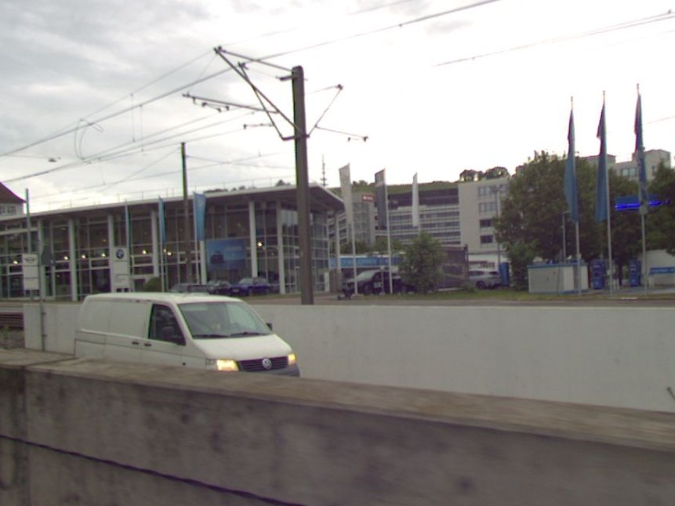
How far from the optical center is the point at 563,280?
53.1m

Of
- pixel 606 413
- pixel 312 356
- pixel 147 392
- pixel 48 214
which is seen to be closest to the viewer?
pixel 606 413

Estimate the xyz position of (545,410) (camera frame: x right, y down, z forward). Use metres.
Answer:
(3.30, 2.44, 12.20)

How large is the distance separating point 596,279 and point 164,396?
52265 mm

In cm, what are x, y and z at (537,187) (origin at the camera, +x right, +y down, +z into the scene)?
(1668, -527, 6460)

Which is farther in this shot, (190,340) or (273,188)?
(273,188)

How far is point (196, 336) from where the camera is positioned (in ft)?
44.6

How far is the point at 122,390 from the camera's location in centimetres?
1360

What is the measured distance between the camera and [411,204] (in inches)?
2112

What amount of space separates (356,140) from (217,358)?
12313 mm

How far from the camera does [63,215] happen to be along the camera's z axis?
7685cm

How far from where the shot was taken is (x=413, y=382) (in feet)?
46.1

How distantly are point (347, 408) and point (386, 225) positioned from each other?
3714 centimetres

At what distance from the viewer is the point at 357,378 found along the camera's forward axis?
15.0 meters

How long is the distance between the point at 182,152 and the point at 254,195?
37.1 feet

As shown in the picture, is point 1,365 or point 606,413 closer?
point 606,413

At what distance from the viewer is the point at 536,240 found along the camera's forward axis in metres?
63.9

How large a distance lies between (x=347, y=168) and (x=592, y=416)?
3741 cm

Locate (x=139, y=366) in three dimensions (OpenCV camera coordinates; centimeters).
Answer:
(-330, 184, 1315)

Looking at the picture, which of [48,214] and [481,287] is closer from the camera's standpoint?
[481,287]

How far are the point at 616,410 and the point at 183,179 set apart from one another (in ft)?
161

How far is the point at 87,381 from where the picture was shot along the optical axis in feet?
47.0

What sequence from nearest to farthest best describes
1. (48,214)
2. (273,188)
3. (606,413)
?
(606,413)
(273,188)
(48,214)
